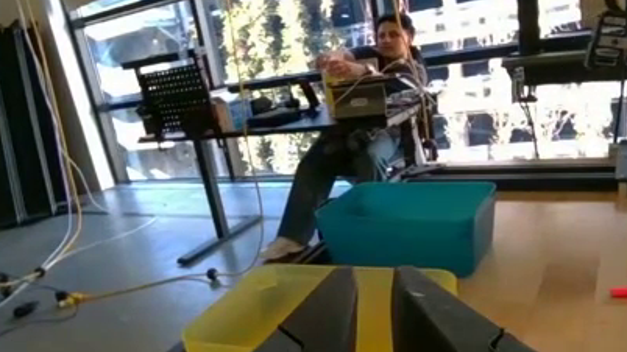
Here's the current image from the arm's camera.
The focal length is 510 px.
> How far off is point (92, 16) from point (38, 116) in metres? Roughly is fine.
Roughly 1.1 metres in a straight line.
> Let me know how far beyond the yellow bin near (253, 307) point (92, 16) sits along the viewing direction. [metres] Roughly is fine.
It's 4.4 metres deeper.
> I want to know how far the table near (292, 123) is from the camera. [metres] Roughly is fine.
I'd estimate 2.5 metres.
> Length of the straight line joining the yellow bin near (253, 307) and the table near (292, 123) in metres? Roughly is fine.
Just about 2.1 metres.
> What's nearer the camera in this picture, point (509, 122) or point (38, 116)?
I'd say point (509, 122).
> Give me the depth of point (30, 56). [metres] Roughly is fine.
About 4.8 metres.
